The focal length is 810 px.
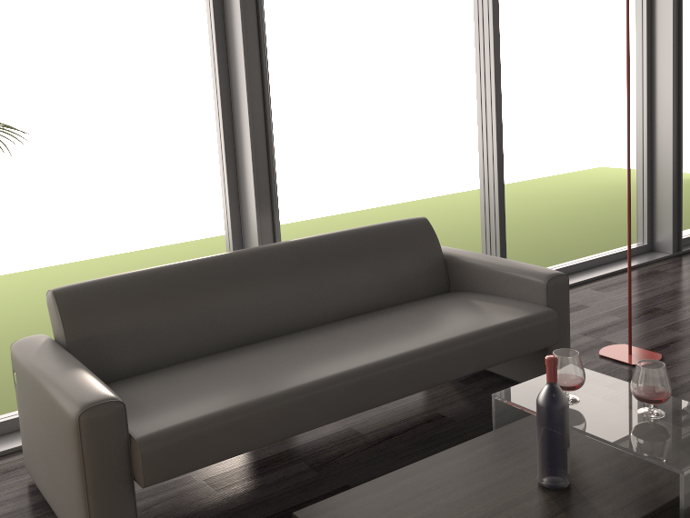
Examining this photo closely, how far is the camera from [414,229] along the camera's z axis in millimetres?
3798

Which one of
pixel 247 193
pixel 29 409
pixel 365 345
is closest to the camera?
pixel 29 409

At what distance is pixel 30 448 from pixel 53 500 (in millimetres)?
263

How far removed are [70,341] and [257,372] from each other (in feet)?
2.24

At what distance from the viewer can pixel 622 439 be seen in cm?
234

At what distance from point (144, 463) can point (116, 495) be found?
0.43 feet

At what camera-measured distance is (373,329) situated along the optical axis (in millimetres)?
3209

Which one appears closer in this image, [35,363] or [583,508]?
[583,508]

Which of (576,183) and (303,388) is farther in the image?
(576,183)

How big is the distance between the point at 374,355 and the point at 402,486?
2.06 ft

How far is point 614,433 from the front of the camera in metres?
2.38

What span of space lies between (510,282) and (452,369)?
0.67 m

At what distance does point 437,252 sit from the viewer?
12.5 ft

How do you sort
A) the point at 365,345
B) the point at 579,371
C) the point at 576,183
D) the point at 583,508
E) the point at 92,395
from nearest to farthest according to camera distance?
1. the point at 583,508
2. the point at 92,395
3. the point at 579,371
4. the point at 365,345
5. the point at 576,183

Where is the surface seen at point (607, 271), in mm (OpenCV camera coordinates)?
(1723, 76, 5367)

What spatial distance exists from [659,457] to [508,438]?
0.50 m

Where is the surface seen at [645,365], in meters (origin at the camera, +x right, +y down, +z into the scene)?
(0.91, 0.32, 2.51)

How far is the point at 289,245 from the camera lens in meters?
3.44

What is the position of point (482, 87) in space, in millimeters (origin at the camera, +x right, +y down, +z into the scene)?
(805, -1005, 4685)

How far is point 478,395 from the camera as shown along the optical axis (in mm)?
3566

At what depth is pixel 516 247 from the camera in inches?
247

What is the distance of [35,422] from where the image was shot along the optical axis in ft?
8.84

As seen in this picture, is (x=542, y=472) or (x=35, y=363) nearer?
(x=542, y=472)
